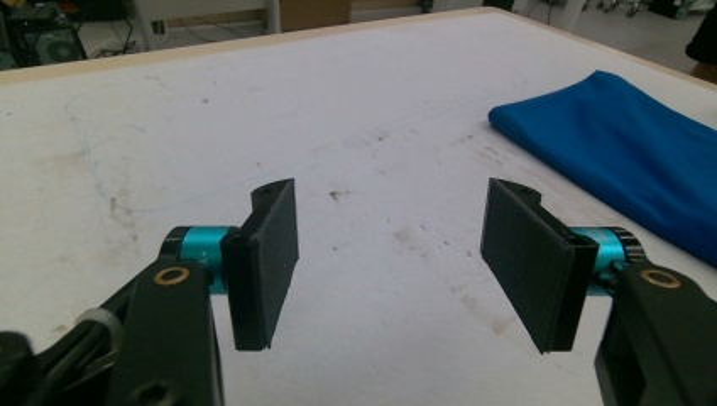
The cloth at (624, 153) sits 11.9in from the camera.
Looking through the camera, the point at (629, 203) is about 9.6in away.
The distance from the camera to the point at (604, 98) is 14.0in.
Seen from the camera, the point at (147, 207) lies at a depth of 8.3in.
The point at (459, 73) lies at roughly 15.7in from the camera.
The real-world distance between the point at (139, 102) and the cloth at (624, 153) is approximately 15.7in.
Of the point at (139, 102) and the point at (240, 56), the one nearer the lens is the point at (139, 102).
